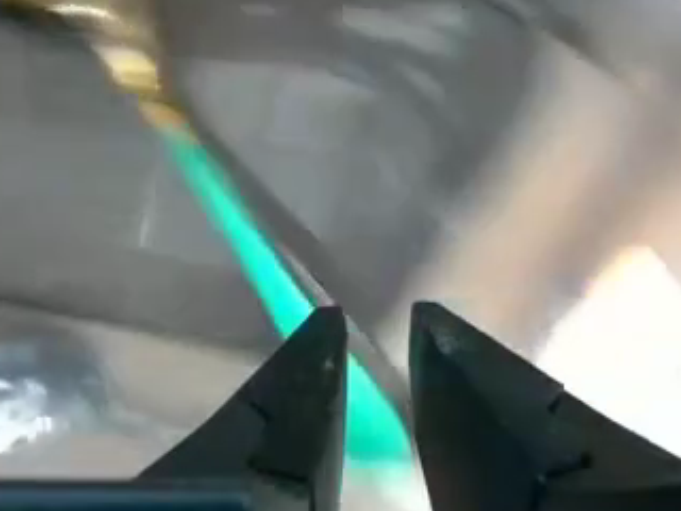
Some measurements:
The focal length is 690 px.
I need to center on the green handle at (235, 237). Shift left or right?
A) right
B) left

B

If the end effector travels 49 mm straight along where it's pointed, does it stop short of the green handle at (235, 237)?
A) Yes
B) No

A

